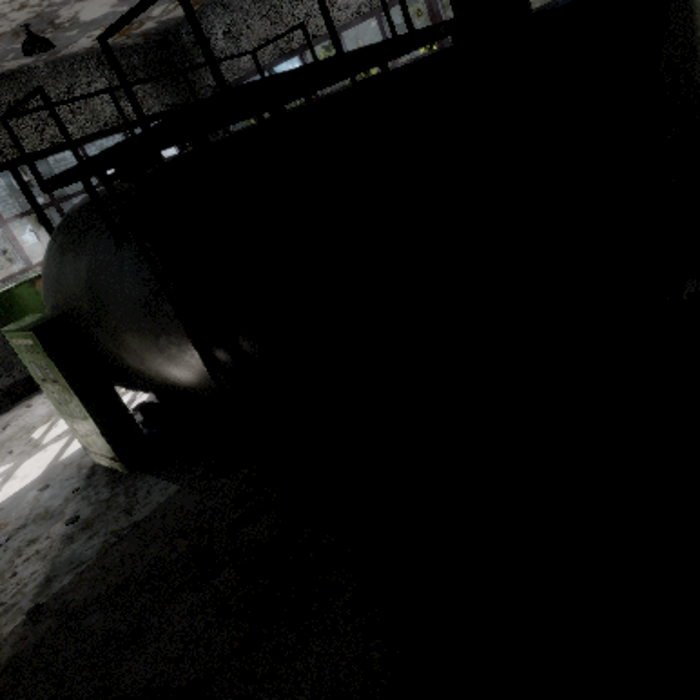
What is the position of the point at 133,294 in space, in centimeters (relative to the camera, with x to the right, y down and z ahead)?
(-249, -68, 707)

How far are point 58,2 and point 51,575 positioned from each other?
32.2ft

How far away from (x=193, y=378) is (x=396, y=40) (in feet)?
14.5

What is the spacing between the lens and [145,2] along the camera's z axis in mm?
4061

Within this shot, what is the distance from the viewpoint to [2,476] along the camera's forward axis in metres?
10.9

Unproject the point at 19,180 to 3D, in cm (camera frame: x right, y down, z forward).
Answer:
(-495, -261, 926)

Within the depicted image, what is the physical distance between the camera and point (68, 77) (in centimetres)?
1542

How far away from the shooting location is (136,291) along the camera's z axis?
6.98 m

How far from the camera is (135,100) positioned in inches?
189

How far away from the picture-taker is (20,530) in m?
8.69

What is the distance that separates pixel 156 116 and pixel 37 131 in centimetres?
618

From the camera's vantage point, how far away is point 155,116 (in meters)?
10.6

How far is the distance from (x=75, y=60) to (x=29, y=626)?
14.2 meters

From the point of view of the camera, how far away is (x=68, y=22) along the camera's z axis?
40.3 ft

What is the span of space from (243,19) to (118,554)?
43.1 feet

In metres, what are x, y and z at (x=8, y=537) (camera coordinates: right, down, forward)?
(-4.64, 2.55, 8.66)

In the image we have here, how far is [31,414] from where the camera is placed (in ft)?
44.4
